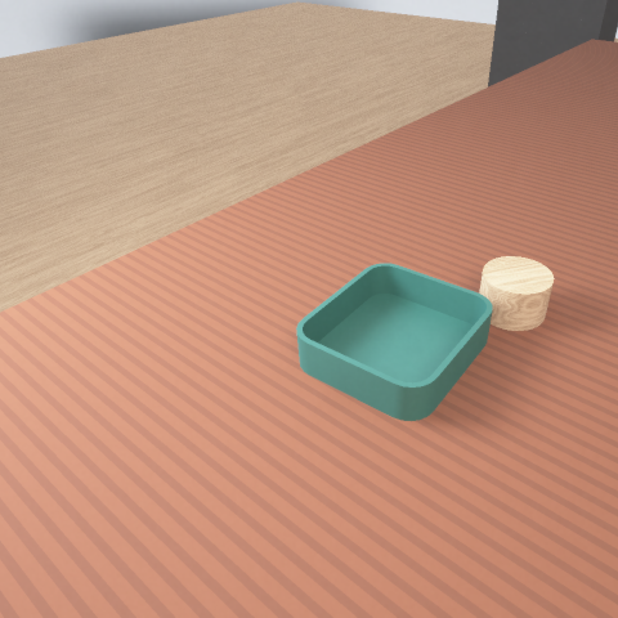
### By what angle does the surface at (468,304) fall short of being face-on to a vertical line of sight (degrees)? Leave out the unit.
90

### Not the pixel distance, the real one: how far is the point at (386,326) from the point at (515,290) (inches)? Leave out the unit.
3.9

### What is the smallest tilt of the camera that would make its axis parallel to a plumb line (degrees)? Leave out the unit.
54

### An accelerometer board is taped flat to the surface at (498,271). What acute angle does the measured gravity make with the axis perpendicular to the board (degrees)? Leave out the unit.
0

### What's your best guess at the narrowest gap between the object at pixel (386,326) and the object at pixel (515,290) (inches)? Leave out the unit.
0.4

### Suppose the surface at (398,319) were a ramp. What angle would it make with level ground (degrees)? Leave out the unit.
0

